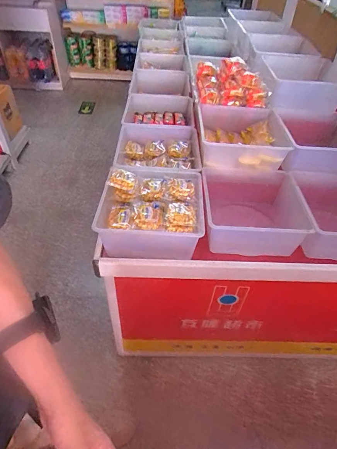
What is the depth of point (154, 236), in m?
0.851
